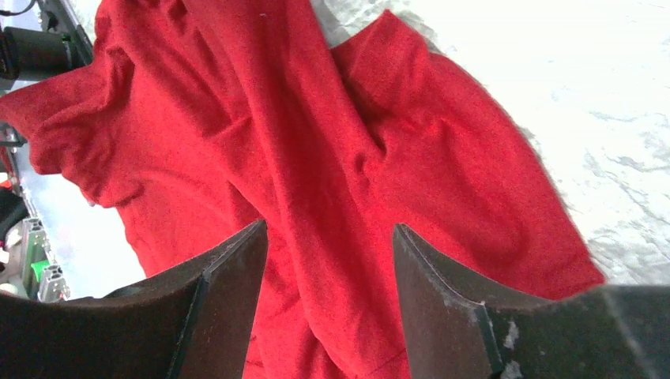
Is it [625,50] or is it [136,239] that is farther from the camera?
[136,239]

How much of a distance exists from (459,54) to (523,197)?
0.08 m

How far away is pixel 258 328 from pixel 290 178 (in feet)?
0.42

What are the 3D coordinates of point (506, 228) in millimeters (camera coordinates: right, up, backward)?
(81, -20, -167)

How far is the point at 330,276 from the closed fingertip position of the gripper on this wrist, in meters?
0.08

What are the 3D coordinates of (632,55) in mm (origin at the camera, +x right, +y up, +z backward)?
(117, 53, -136)

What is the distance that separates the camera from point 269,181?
0.25 metres

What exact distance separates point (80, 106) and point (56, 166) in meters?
0.08

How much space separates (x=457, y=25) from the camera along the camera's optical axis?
0.569 ft

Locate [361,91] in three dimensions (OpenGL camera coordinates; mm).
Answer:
(12, 56, -199)

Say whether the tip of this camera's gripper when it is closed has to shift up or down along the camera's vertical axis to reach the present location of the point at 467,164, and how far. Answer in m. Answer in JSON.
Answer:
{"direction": "up", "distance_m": 0.031}

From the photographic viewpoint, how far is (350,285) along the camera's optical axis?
217 mm

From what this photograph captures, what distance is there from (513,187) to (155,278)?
0.15 m

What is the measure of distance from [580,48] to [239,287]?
6.58 inches

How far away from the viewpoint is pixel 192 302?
0.08m

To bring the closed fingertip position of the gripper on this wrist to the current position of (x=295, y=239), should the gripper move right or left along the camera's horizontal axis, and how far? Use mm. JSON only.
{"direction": "left", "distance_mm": 23}

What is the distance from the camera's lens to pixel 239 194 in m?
0.27

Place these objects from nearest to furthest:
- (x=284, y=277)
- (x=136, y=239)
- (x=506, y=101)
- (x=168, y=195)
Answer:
(x=506, y=101) → (x=284, y=277) → (x=168, y=195) → (x=136, y=239)

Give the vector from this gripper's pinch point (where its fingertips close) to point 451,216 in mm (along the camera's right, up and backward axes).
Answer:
(64, 3, -33)

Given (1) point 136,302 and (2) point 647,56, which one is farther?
(2) point 647,56

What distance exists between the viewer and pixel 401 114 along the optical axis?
18.5 cm

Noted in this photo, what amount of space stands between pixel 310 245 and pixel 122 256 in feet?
1.33

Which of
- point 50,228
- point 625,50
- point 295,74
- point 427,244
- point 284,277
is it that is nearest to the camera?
point 427,244

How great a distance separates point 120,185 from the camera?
16.35 inches

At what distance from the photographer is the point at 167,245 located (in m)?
0.39

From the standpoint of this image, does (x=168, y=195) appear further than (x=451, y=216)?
Yes

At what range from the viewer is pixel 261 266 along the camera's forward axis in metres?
0.14
